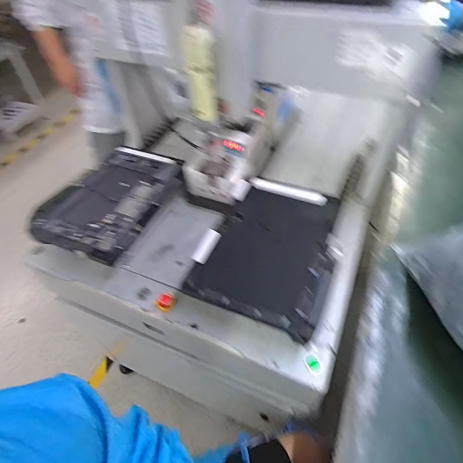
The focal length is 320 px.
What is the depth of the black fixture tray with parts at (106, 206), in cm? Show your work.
Opposite edges: (29, 232), (181, 161)
Real span: about 34.5 cm
Span in the image = sqrt((181 - 29)^2 + (232 - 161)^2) = 168 px
Distance from the camera = focal length * real span / span in the image = 320 * 34.5 / 168 = 65.7 cm
